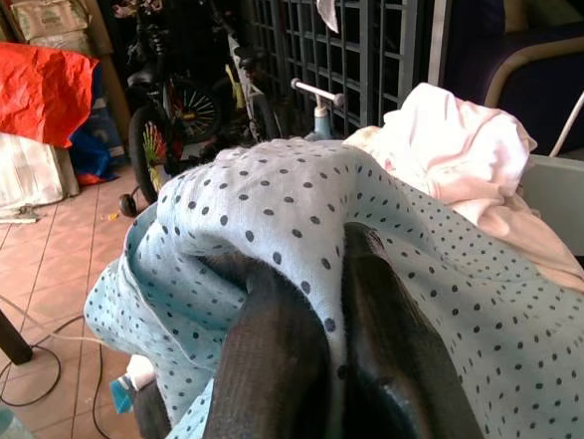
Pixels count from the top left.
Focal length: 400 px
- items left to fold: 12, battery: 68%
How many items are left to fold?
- 12 items
- So how far away from us is the blue dotted cloth at (294, 223) in this picture? In metres, please. Roughly is fine. Tell me briefly.
- 0.07 m.
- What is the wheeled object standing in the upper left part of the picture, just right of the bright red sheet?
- A bicycle
- Answer this for the image: the spot at (9, 403) closer to the camera than the spot at (368, 260)? Yes or no?
- no
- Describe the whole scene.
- A dark gripper is holding up a light blue cloth with dark dots, and a pile of pale pink fabric lies behind it to the right. In the background there are bicycles by a dark metal grille, with a bright red sheet over some stored things on the left. The floor has reddish tiles, and some cables lie across it at the lower left.
- How far off is the spot at (514, 62) from the blue dotted cloth at (294, 223)? In metres, please. Roughly is fine. Tell me briefly.
- About 1.45 m, straight-line.
- How far away from the viewer does the spot at (169, 330) sit? In metres, please. Roughly is fine. Answer in a sentence.
- Its depth is about 0.11 m.
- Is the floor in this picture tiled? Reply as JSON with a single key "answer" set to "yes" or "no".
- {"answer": "yes"}
